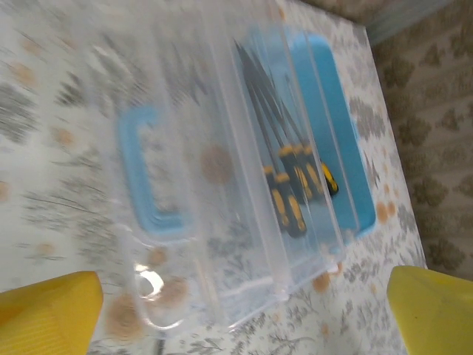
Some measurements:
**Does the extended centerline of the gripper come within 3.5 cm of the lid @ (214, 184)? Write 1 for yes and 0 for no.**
0

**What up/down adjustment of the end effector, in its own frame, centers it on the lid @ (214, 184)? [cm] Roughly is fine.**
down by 8 cm

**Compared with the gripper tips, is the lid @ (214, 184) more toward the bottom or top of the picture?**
top

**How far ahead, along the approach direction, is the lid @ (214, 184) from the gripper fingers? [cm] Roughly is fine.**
approximately 22 cm

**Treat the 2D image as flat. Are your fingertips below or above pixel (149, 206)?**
below

